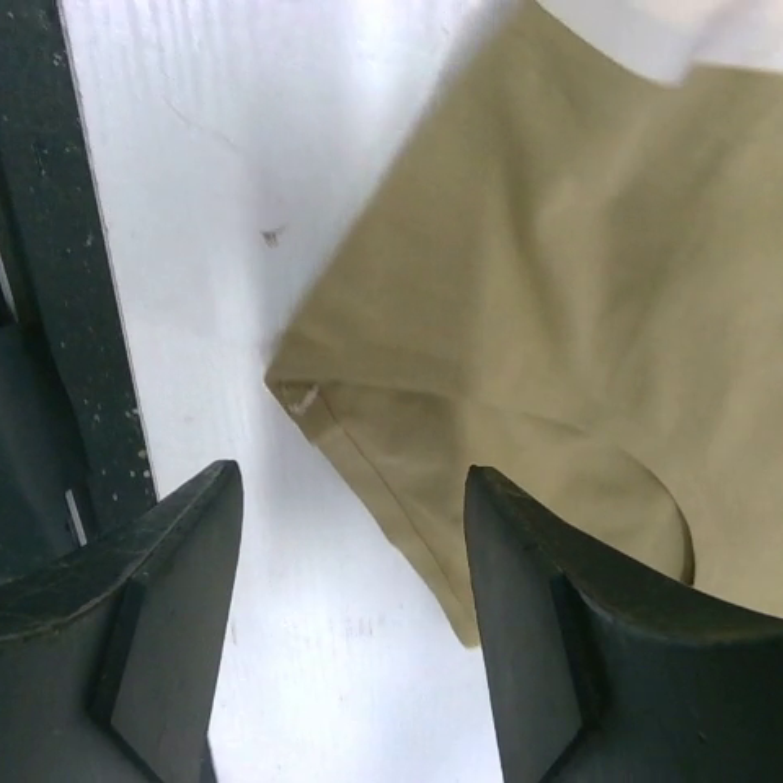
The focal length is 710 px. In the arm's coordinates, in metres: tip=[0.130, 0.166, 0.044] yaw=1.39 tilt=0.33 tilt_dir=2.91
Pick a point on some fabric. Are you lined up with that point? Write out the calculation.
Fabric: at (684, 297)
Going straight down, the gripper lands at: (350, 389)
Gap right in the picture ≈ 0.080 m
Gap up in the picture ≈ 0.026 m
Picture right, in the arm's axes = (cos(yaw), sin(yaw)) = (cos(1.39), sin(1.39)) = (0.180, 0.984)
Picture up, in the arm's axes = (-sin(yaw), cos(yaw)) = (-0.984, 0.180)
Move = gap right · picture right + gap up · picture up = 0.080 · (0.180, 0.984) + 0.026 · (-0.984, 0.180) = (-0.011, 0.083) m
Target = tip + move = (0.130, 0.166) + (-0.011, 0.083) = (0.119, 0.249) m
Length of the move = √((-0.011)² + 0.083²) = 0.084 m
Lined up (within 0.02 m)? 0.084 ≥ 0.02, so no
